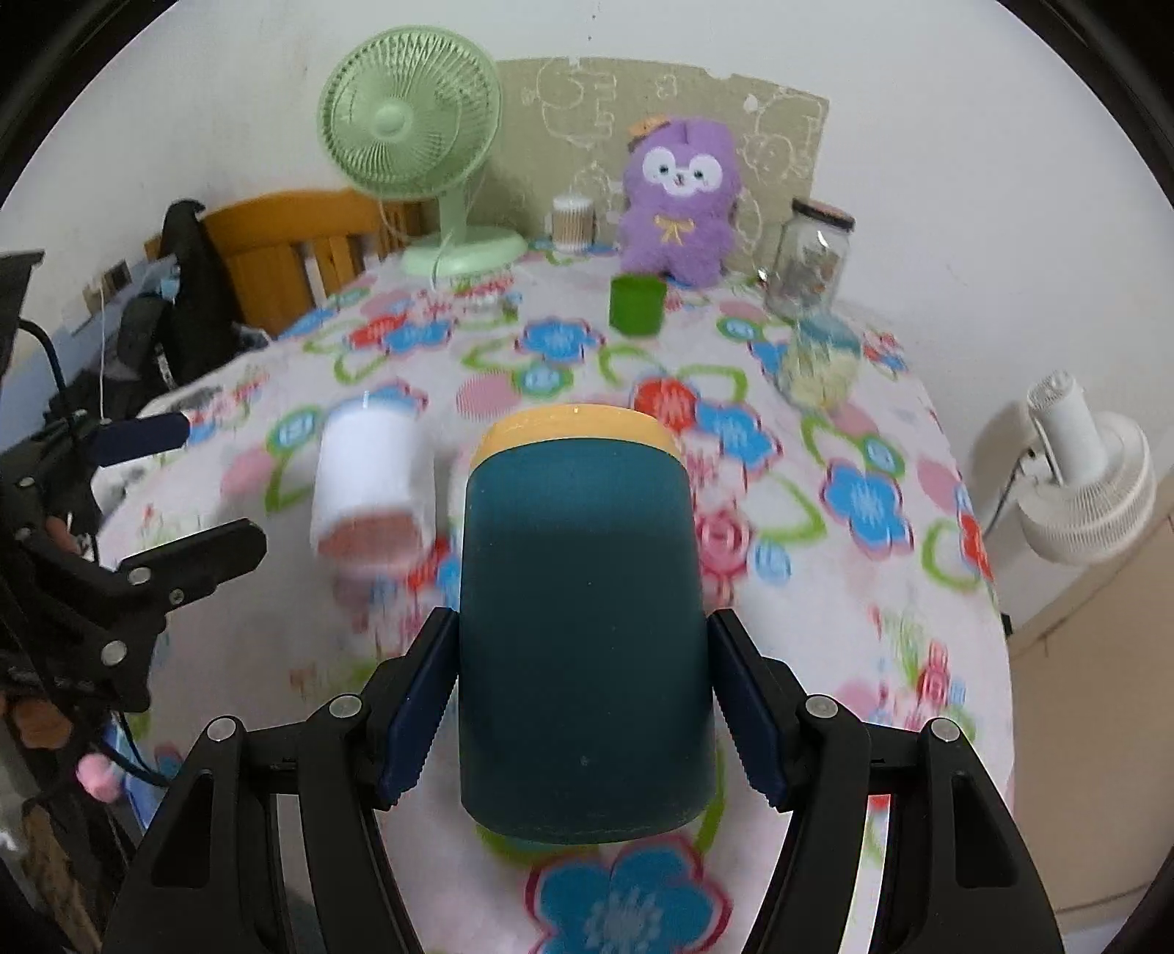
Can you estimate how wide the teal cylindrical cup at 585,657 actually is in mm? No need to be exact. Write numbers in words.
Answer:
fifty-eight millimetres
